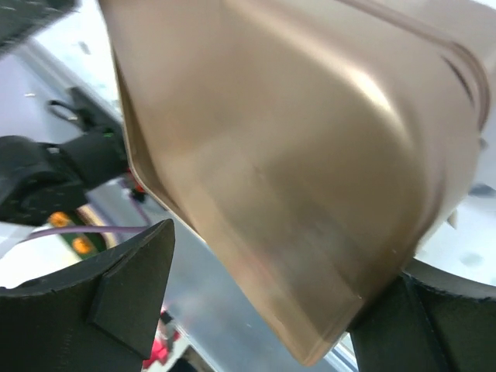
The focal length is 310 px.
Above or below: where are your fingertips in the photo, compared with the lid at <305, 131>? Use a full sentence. The fingertips appear below the lid at <305, 131> in the photo.
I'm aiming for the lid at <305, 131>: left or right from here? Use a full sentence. Relative to the end effector, the lid at <305, 131> falls on the right.
